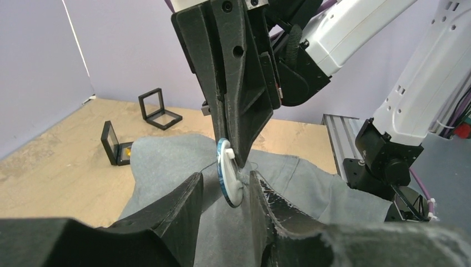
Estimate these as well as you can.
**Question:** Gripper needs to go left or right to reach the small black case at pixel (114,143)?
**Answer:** left

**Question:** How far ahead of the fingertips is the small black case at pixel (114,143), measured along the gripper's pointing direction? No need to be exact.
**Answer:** 249 millimetres

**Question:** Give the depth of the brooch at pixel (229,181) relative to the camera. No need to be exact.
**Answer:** 139 millimetres

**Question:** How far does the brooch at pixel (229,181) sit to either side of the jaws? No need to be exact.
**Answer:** right 2 millimetres

